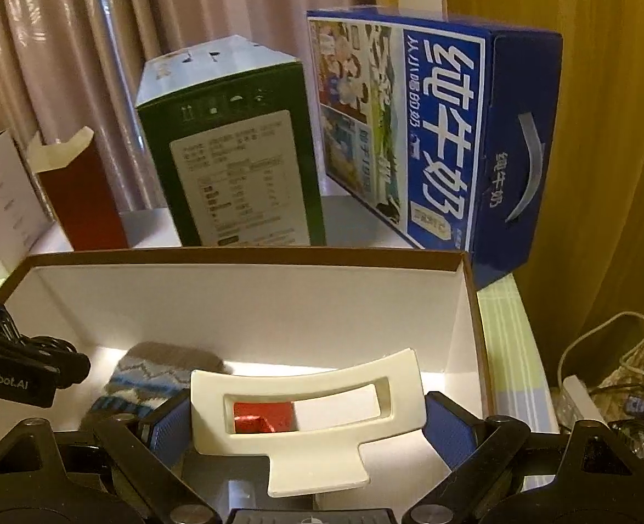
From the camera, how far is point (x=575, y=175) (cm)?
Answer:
Approximately 45.8 centimetres.
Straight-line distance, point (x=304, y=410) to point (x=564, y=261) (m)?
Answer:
Looks like 0.479 metres.
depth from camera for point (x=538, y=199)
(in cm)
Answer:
The depth is 33.2 centimetres.
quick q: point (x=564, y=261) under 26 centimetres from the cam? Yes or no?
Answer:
No.
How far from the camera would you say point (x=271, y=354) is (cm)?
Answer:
Depth: 30.6 centimetres.
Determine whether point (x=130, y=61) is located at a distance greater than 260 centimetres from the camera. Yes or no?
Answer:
No.
